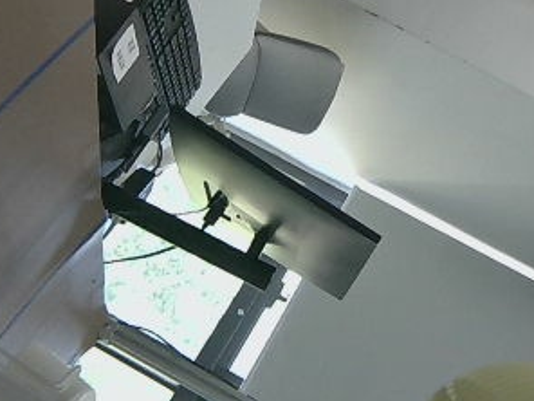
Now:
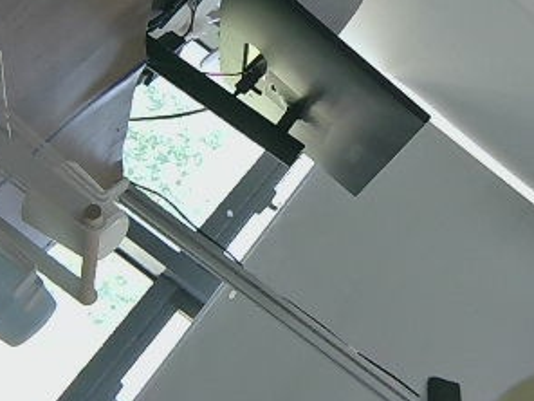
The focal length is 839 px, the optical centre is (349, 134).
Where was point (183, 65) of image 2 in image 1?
[149, 209]
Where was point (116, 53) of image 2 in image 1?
[74, 220]
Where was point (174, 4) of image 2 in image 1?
[133, 150]
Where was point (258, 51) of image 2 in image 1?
[217, 187]
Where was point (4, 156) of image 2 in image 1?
out of view
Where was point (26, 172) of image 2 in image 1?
out of view
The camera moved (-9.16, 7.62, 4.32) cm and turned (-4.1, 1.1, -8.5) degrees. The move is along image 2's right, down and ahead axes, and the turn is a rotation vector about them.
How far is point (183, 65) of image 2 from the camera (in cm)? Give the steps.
Match in image 1: (149, 209)
Lens distortion: small
With the camera's turn undone = (149, 209) rotated by (4.1, -1.1, 8.5) degrees = (128, 118)
Disparity in x = 128 - 183 = -55 px
Pixels from centre = 128 - 349 = -221 px
Depth = (focal length × move right - pixels from centre × move ahead) / disparity = (839 × (-9.16) - (-221) × 4.32) / (-55) = (-7685.24 - (-954.72)) / (-55) = -6730.52 / (-55) = 122.4 cm
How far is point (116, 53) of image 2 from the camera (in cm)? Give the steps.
Match in image 1: (74, 220)
Lens distortion: small
With the camera's turn undone = (74, 220) rotated by (4.1, -1.1, 8.5) degrees = (52, 117)
Disparity in x = 52 - 116 = -64 px
Pixels from centre = 52 - 349 = -297 px
Depth = (focal length × move right - pixels from centre × move ahead) / disparity = (839 × (-9.16) - (-297) × 4.32) / (-64) = (-7685.24 - (-1283.04)) / (-64) = -6402.2 / (-64) = 100.0 cm
